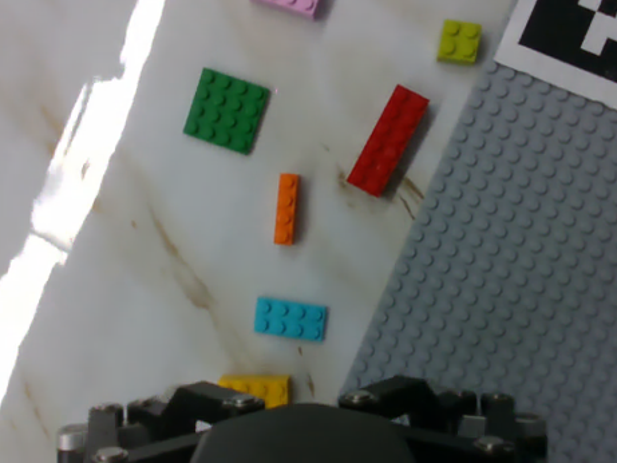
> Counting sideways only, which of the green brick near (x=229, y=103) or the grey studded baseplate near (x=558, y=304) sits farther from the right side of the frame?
The green brick.
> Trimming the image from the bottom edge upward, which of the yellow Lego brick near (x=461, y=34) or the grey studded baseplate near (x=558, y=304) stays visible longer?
The yellow Lego brick.
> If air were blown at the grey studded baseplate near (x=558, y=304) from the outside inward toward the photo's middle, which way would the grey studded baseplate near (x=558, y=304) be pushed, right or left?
Left.
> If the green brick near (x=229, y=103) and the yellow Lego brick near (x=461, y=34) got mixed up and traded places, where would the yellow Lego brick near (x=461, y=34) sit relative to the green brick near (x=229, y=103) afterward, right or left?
Left.
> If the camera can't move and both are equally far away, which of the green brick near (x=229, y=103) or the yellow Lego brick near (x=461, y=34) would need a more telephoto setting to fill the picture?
The yellow Lego brick.
